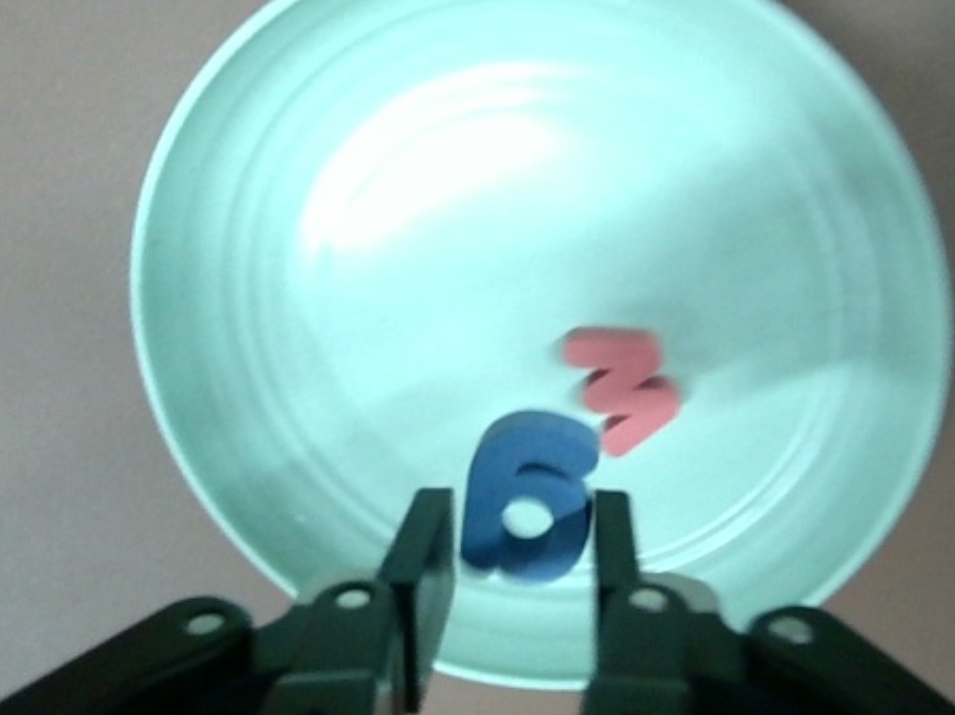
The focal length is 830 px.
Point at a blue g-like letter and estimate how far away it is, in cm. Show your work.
Position in the image: (525, 497)
Endpoints: (518, 581), (540, 410)
Size in the image = √((540 − 518)² + (581 − 410)²) = 172 px
Actual size ≈ 3.2 cm
Depth = focal length × actual size / size in the image = 830 × 3.2 / 172 = 15.4 cm
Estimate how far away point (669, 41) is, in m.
0.184
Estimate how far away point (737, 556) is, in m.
0.221
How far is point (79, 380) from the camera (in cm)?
24.6
